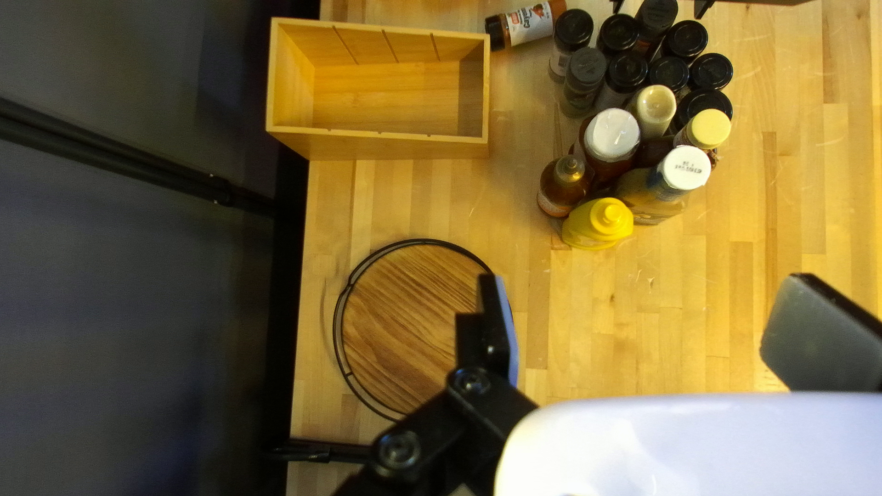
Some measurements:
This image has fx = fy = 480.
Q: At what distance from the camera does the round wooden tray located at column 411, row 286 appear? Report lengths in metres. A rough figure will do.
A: Depth: 0.65 m.
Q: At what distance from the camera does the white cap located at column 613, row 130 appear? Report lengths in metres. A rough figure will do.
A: Depth: 0.51 m.
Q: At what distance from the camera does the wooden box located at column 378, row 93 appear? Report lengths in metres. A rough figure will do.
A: Depth: 0.70 m.
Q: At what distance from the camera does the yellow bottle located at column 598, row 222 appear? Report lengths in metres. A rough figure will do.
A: Depth: 0.52 m.
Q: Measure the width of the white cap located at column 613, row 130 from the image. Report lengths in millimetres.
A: Around 58 mm, I'd say.
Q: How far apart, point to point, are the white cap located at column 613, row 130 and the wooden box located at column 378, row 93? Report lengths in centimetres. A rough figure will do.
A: 35 cm
